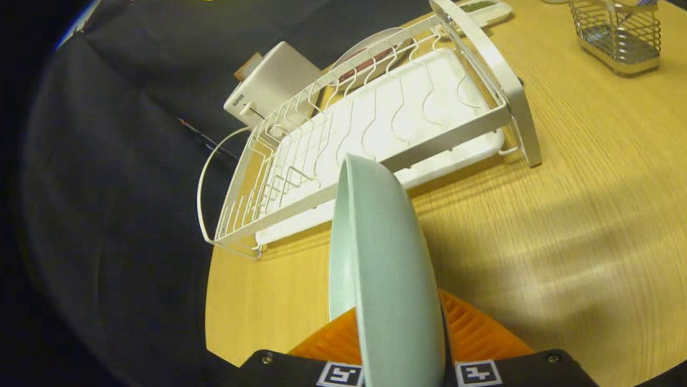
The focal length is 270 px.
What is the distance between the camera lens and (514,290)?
5.81 inches

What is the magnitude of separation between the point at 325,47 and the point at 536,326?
0.866 m

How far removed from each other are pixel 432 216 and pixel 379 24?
704 millimetres

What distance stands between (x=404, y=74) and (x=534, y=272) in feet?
1.215

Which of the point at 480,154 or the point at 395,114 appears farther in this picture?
the point at 395,114

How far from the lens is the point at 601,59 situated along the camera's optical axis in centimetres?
14.8

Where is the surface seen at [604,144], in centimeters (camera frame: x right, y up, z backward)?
(20.6, 4.7, -13.6)

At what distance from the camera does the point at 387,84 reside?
39.7 centimetres

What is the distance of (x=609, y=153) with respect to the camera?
0.427 feet

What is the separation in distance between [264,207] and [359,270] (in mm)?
388

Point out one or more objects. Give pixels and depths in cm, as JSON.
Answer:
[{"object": "dish rack", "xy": [376, 121], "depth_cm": 36.2}, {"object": "table", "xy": [621, 211], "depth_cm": 11.0}]

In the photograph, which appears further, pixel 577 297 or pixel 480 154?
pixel 480 154

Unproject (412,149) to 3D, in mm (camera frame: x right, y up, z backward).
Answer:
(43, 33, -166)

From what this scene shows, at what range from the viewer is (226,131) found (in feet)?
3.375

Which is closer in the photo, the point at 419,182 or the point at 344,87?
the point at 419,182

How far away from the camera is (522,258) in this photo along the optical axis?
0.155m

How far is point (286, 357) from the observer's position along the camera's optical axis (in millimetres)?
75

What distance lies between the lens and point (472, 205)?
0.205 meters
